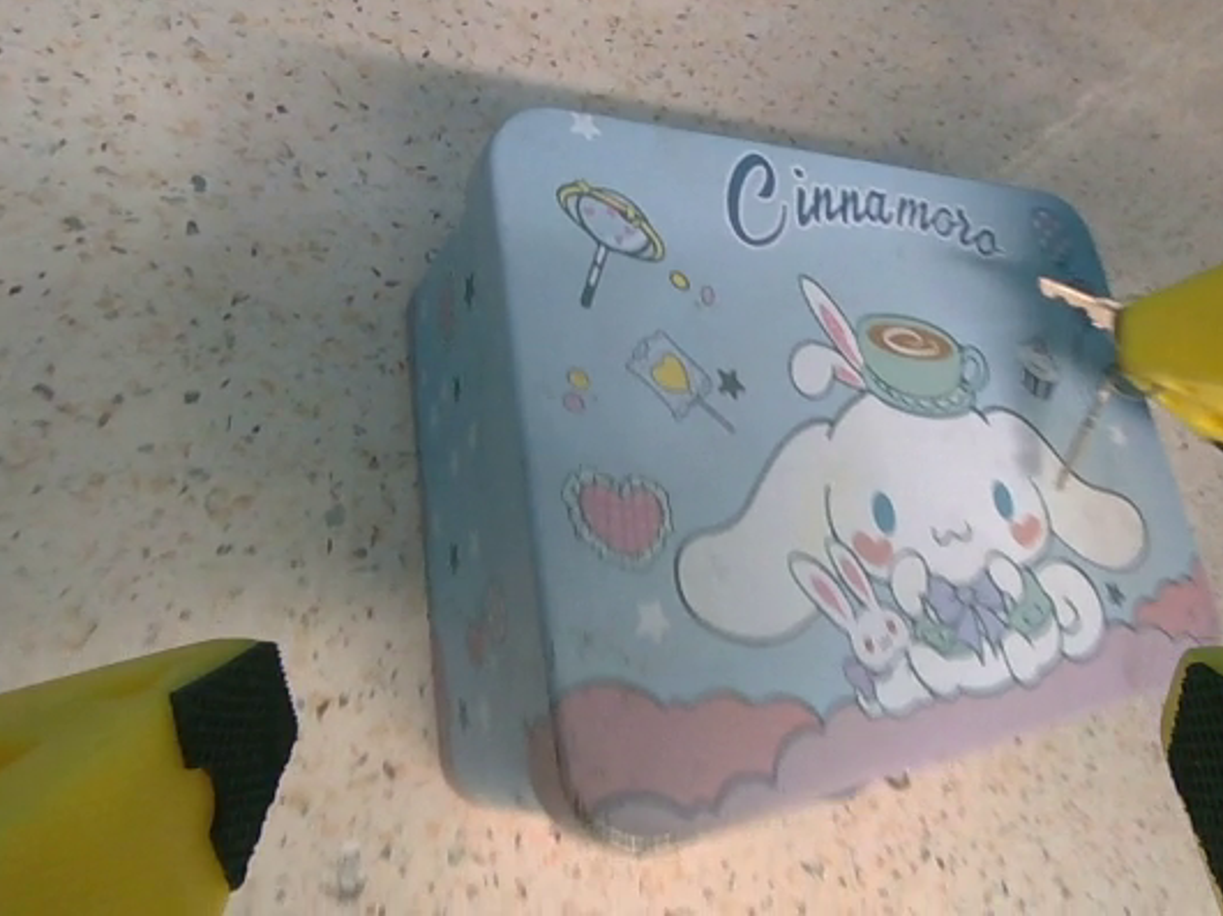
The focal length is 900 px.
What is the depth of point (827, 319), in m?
0.19
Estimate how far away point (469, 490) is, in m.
0.17
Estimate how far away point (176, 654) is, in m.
0.09
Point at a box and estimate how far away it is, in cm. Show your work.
Pixel: (751, 398)
Opposite edges: (673, 131), (857, 786)
Span in pixels = √((857 − 673)² + (786 − 131)²) = 680 px
Actual span ≈ 12.8 cm
Distance from the camera = focal length × actual span ÷ span in pixels = 900 × 12.8 ÷ 680 = 16.9 cm
